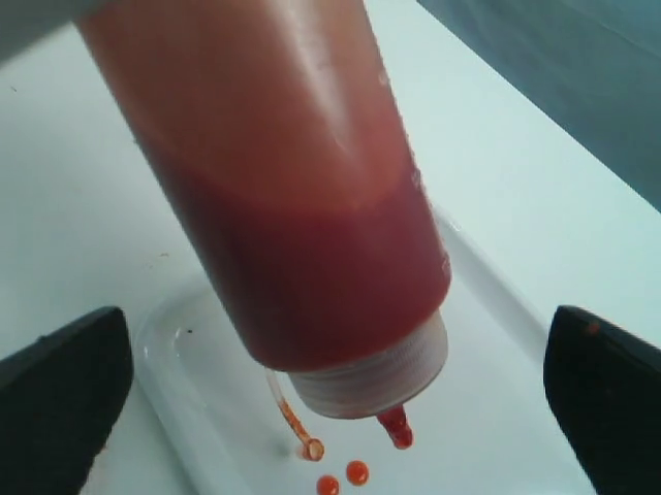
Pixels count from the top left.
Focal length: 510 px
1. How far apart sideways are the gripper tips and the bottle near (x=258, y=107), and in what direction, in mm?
15 millimeters left or so.
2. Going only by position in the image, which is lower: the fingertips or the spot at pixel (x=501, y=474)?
The spot at pixel (x=501, y=474) is lower in the image.
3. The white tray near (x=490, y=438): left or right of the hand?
I'm going with right.
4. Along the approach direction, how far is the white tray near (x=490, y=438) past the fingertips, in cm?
10.8 centimeters more.
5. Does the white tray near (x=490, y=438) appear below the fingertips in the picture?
Yes.
